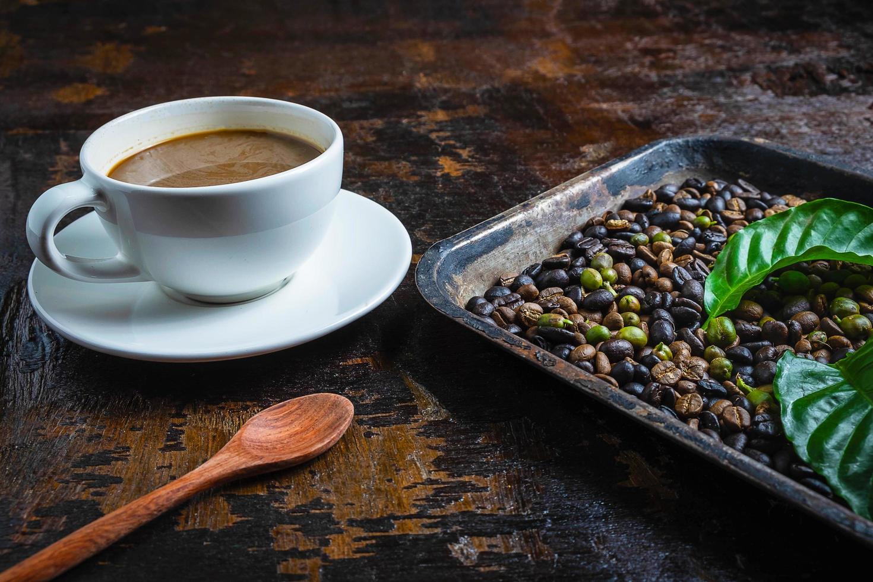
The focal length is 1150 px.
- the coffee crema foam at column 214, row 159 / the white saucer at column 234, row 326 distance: 75 millimetres
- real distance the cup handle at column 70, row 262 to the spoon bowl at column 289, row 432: 107 millimetres
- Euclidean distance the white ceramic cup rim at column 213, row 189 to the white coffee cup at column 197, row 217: 13 millimetres
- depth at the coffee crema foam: 463 millimetres
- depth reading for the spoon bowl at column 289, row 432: 398 millimetres
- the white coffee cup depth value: 412 millimetres
